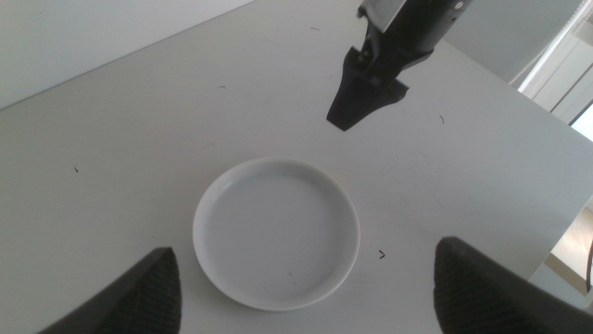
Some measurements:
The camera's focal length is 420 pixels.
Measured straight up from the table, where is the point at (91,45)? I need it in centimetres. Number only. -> 6.9
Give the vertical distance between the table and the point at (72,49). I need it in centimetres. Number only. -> 7.5
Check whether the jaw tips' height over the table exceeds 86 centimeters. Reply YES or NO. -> NO
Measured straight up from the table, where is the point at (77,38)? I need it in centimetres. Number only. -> 9.0
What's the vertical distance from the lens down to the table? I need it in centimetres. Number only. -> 46.0
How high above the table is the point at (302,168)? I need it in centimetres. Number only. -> 1.6
